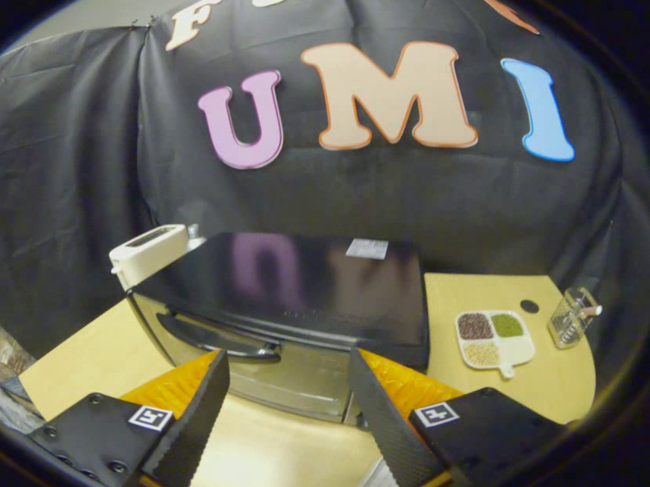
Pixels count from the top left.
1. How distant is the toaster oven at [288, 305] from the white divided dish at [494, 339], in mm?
Approximately 368 mm.
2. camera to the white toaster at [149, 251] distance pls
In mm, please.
Close to 498 mm.
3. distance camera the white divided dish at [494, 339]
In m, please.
The camera is 0.34 m from the white divided dish at [494, 339].
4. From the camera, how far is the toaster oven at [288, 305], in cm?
That's 21 cm.
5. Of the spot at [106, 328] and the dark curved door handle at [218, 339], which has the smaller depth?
The dark curved door handle at [218, 339] sits closer.
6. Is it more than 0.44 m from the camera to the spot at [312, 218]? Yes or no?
Yes.
